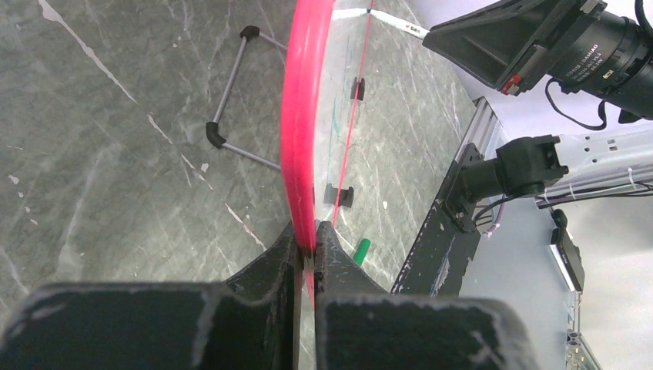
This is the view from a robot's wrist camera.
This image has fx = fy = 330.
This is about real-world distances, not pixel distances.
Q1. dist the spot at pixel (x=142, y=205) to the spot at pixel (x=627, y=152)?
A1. 23 inches.

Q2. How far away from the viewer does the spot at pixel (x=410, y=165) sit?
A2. 20 inches.

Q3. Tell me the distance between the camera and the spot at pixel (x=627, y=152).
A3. 18 inches.

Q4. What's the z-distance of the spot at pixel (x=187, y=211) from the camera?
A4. 11 inches.

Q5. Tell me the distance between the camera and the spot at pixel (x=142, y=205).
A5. 10 inches.

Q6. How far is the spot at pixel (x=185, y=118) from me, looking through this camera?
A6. 12 inches.

